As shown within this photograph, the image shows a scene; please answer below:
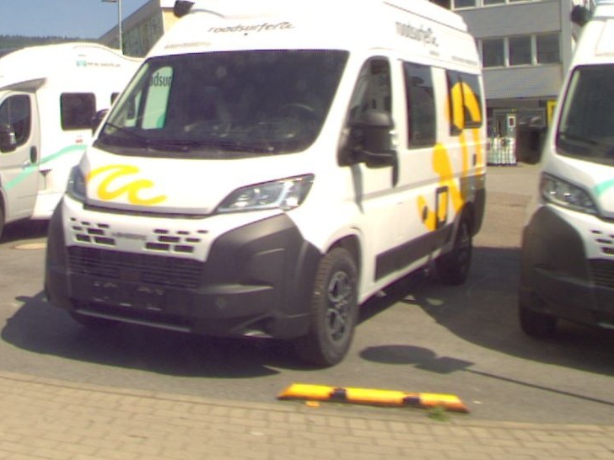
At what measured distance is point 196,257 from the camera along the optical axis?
15.8ft

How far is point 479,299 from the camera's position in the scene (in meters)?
8.05

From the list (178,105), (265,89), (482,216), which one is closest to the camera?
(178,105)

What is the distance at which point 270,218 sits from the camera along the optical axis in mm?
4930

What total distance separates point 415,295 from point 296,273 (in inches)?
131

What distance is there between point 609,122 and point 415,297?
9.91ft

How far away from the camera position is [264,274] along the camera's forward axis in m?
4.83

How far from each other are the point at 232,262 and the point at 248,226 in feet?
0.81

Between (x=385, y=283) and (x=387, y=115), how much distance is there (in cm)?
136

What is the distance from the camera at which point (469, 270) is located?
8.78 meters

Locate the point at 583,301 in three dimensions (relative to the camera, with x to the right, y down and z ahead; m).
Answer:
(1.71, 0.41, 5.74)

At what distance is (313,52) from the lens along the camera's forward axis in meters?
5.80

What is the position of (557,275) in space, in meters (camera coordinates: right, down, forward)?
(1.60, 0.27, 5.90)

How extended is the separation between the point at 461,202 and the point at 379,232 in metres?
2.44

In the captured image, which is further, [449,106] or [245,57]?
[449,106]

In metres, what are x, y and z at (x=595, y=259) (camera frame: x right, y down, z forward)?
(1.80, 0.16, 5.76)

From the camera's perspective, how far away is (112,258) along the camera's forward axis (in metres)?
5.22

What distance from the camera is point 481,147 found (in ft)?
28.8

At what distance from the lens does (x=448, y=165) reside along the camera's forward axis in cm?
768

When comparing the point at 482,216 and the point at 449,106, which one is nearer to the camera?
the point at 449,106

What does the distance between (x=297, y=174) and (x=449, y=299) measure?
3234 mm

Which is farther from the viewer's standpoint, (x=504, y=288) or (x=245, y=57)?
(x=504, y=288)

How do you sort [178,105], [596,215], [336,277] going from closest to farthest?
1. [336,277]
2. [596,215]
3. [178,105]
